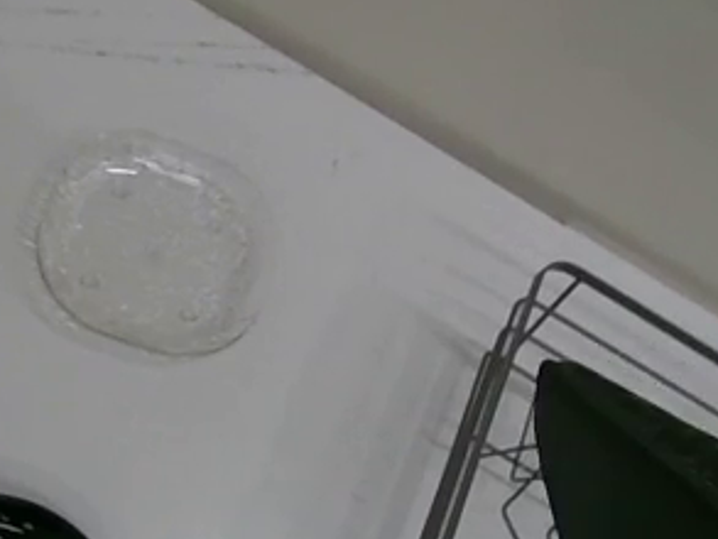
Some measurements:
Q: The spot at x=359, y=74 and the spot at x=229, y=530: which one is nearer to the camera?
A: the spot at x=229, y=530
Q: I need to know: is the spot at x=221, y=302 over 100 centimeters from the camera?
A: no
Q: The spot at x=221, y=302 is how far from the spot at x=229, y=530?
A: ~13.9 centimeters
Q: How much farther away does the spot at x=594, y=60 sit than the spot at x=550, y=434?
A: ~48.8 centimeters
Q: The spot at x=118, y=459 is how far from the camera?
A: ~52.1 centimeters
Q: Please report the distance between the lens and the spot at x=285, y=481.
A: ~55.7 centimeters
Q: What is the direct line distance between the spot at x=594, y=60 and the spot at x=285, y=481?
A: ~33.0 centimeters
